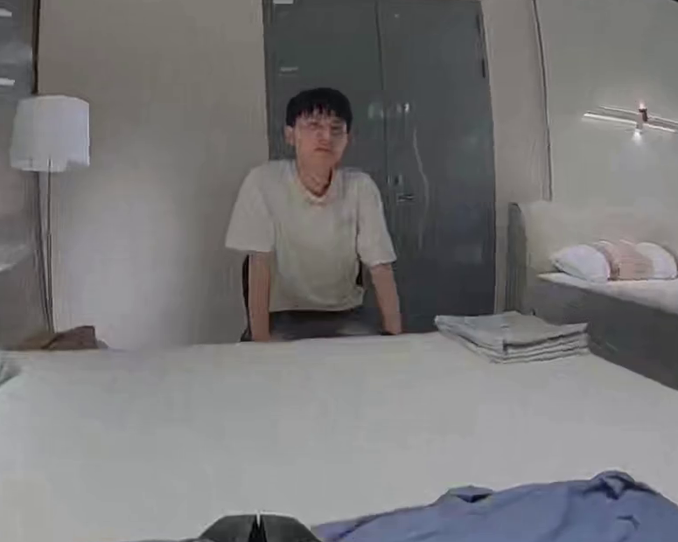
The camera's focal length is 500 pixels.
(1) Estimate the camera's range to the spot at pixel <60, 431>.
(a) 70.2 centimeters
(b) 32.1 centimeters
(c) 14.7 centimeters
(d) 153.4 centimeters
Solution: a
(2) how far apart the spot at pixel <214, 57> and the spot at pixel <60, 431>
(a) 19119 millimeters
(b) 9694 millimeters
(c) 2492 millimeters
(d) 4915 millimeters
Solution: c
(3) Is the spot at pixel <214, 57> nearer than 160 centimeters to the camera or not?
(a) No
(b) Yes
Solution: a
